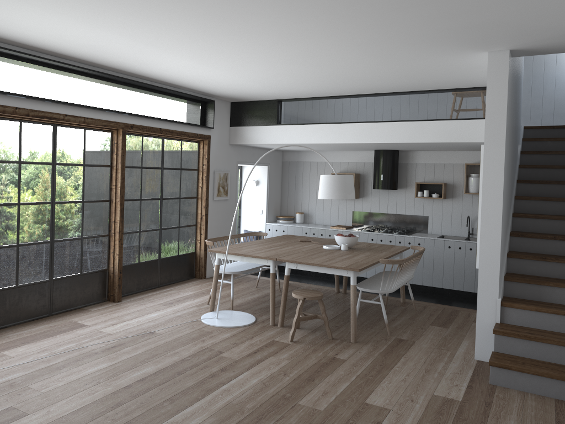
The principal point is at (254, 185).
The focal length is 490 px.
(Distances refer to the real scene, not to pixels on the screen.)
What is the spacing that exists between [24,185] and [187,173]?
8.85ft

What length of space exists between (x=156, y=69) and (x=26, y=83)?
1.41 m

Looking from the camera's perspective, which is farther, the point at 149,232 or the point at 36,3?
the point at 149,232

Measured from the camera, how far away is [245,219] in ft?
31.2

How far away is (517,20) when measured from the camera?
3.59 m

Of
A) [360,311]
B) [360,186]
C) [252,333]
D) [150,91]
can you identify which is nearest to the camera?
[252,333]

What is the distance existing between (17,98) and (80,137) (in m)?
0.95

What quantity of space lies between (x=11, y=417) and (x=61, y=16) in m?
2.93

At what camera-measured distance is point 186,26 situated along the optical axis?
13.1 feet

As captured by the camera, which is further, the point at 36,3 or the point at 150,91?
the point at 150,91

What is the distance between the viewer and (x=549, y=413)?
138 inches

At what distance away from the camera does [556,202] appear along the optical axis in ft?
17.7

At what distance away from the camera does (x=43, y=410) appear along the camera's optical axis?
332 cm

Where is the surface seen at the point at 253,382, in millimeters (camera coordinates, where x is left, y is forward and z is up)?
(2, 3881, -1563)

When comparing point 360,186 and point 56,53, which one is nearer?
point 56,53

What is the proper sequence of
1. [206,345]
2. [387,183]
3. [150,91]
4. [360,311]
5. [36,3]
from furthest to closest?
1. [387,183]
2. [150,91]
3. [360,311]
4. [206,345]
5. [36,3]

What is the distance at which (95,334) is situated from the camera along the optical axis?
4887mm

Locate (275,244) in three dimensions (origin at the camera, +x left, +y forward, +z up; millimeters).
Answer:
(-279, 6362, -769)

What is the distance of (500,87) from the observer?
442cm

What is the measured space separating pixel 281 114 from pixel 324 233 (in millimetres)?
2339

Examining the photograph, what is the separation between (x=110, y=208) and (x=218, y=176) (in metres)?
2.15

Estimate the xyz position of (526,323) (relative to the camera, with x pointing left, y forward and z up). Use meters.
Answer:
(-2.42, 4.34, -1.22)

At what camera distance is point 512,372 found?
3.91 metres
